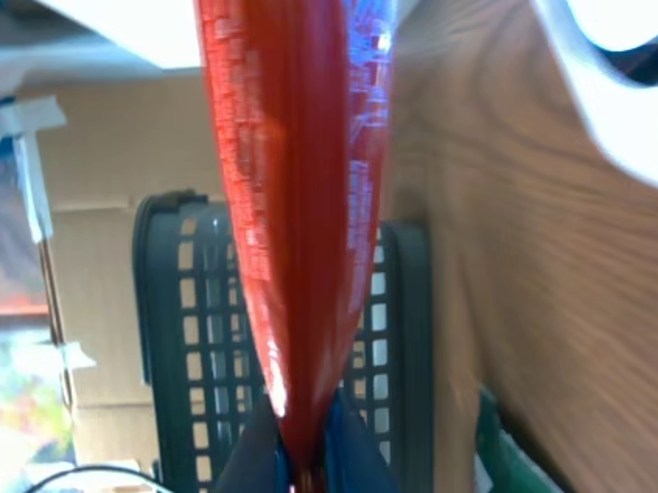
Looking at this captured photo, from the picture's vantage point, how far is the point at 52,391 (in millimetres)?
928

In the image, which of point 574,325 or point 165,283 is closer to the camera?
point 574,325

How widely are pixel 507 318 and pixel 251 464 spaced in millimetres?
274

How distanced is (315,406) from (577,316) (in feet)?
0.62

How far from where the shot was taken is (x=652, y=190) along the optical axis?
0.18 metres

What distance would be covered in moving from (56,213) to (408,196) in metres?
0.64

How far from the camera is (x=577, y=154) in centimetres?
22.3

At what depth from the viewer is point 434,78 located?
1.462ft

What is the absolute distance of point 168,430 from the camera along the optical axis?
469 mm

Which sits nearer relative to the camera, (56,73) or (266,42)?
(266,42)

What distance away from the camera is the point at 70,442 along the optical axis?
950 mm

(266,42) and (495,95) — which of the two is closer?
(266,42)

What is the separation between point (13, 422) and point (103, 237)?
0.42 meters

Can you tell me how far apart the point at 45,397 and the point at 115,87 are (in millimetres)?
598

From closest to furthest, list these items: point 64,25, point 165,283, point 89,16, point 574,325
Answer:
point 574,325 → point 165,283 → point 89,16 → point 64,25

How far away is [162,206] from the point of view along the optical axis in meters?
0.49

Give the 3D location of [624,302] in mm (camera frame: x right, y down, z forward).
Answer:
(111, 21, 197)

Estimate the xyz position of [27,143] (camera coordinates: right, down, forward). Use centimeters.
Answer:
(-52.6, -17.9, 83.9)

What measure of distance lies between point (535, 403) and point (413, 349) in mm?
229

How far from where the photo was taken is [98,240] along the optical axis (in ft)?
2.87

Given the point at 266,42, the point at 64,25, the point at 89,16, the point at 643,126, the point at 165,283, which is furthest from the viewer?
the point at 64,25

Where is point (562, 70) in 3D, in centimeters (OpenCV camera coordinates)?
(10.4, -7.9, 23.2)

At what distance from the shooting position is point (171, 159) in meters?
0.85
